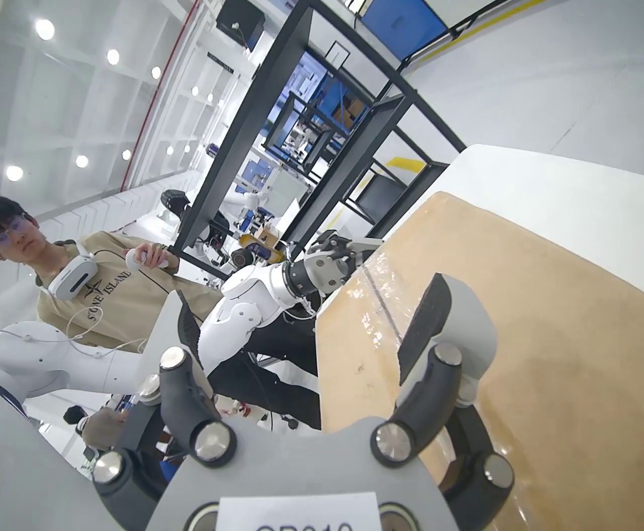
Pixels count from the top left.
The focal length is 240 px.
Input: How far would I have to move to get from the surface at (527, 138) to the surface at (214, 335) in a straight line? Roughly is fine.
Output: From the surface at (527, 138) to the surface at (214, 335) it is 1.58 meters.
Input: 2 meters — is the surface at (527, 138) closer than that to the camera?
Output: yes
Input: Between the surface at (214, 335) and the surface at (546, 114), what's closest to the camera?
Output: Of the surface at (214, 335) and the surface at (546, 114), the camera is closer to the surface at (214, 335).
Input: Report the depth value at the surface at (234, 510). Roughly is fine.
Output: From the lens, the surface at (234, 510) is about 0.06 meters away.
